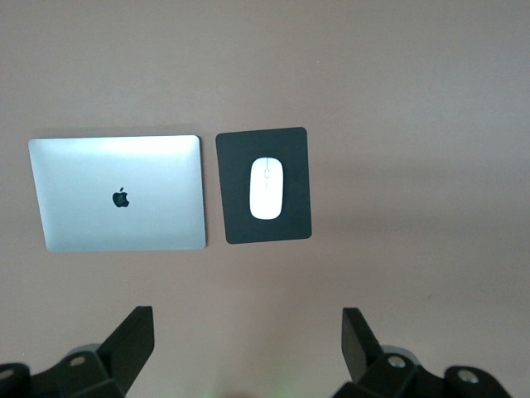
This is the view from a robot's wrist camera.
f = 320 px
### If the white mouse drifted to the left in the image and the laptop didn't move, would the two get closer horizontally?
yes

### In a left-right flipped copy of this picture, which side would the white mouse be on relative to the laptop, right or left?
left

